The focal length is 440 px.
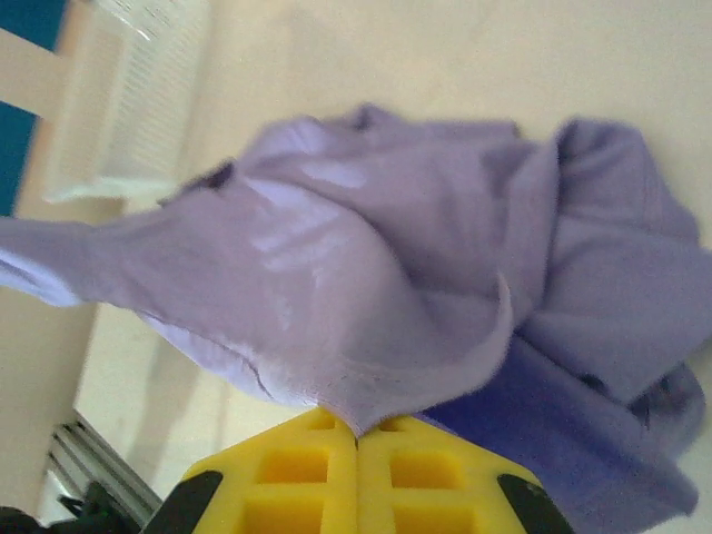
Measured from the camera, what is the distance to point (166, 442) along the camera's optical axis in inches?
18.29

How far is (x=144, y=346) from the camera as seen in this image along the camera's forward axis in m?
0.551

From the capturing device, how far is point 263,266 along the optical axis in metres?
0.313

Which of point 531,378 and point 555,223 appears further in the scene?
point 555,223

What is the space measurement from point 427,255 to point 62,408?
0.750 metres

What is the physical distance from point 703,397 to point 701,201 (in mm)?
85

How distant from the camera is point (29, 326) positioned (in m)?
0.686

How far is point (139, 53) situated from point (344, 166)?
0.379 m

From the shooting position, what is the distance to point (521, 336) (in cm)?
20.4

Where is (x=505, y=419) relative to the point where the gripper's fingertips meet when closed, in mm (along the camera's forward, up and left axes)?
(100, -35, -66)

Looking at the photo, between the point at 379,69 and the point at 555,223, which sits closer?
the point at 555,223

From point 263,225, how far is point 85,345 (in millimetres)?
593

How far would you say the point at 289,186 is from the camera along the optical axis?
0.321m

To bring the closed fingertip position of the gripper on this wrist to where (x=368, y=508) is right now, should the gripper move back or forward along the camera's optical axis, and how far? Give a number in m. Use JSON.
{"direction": "back", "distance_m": 0.038}

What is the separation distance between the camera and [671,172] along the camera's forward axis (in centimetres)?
20.3

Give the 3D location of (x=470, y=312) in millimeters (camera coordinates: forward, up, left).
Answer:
(223, -23, -59)

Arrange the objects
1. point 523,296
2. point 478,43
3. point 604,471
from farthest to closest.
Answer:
point 478,43
point 523,296
point 604,471

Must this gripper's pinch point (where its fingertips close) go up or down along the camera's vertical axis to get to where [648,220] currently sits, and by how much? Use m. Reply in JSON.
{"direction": "up", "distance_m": 0.055}

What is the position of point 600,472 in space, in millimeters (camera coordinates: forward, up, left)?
(178, -85, -102)

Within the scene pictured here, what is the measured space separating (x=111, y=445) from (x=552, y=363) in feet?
1.881

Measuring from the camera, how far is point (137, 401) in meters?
0.531

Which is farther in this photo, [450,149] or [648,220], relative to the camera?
[450,149]

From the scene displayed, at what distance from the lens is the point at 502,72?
0.277m

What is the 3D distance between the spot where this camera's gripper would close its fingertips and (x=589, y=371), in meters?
0.135

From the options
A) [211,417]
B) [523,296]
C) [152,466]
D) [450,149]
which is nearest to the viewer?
[523,296]

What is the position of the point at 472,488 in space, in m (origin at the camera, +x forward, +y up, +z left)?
(0.060, -0.031, -0.016)

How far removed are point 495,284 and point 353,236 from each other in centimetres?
8.5
